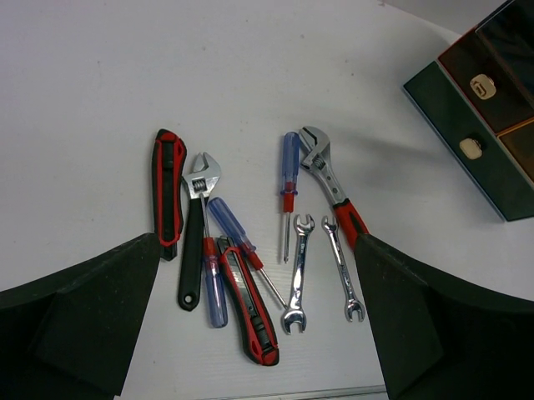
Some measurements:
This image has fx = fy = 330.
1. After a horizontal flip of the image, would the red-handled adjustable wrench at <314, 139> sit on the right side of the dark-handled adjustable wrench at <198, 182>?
no
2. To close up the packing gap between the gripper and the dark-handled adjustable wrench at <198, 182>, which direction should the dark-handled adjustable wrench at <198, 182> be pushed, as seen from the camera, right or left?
right
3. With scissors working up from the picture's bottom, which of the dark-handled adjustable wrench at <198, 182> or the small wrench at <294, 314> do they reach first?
the small wrench
